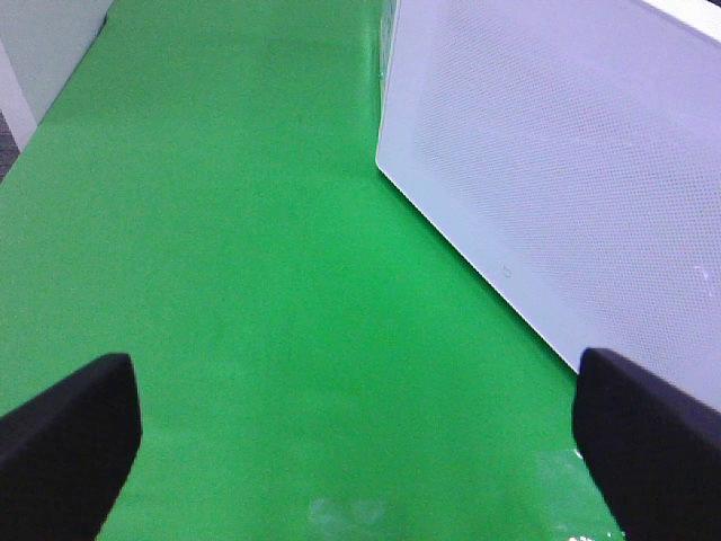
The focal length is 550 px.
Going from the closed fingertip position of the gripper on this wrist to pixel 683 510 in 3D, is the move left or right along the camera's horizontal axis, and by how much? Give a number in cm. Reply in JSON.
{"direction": "right", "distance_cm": 5.0}

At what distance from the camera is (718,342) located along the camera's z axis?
30.0 centimetres

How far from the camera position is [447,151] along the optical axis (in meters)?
0.437

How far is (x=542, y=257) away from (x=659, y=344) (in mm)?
91

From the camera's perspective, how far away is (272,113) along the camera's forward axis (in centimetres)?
59.5

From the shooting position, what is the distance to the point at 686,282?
30.3cm

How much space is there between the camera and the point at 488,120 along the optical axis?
1.262 feet

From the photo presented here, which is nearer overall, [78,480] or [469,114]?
[78,480]

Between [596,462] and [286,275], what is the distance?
0.355m

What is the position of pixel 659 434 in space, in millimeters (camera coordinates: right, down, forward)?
(50, 31, 93)

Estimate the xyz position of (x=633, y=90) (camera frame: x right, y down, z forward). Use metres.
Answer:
(0.141, -0.080, 0.288)

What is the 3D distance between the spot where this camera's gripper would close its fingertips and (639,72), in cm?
24.5

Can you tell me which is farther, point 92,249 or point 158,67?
point 158,67

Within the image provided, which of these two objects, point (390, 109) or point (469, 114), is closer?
point (469, 114)

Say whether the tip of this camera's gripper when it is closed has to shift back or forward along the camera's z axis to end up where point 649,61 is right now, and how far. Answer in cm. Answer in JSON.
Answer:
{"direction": "forward", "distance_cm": 15.4}

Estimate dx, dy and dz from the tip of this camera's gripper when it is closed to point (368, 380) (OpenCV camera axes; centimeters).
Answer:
(0.8, 6.3, 27.3)

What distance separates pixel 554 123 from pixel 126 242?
1.123 ft

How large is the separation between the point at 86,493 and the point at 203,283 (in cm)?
35.0

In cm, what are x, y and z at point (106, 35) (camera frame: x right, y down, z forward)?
(-30.2, -25.2, 67.4)

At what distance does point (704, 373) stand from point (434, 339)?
0.172m

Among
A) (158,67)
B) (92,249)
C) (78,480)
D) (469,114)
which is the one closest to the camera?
(78,480)

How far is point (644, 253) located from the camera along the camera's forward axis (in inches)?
12.52

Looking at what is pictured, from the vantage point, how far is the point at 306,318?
425mm

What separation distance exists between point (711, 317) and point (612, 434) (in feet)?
0.776

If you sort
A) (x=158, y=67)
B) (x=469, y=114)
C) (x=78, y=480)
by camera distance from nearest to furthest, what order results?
(x=78, y=480)
(x=469, y=114)
(x=158, y=67)

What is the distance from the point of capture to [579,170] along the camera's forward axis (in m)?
0.335

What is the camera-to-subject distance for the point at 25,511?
0.268 ft
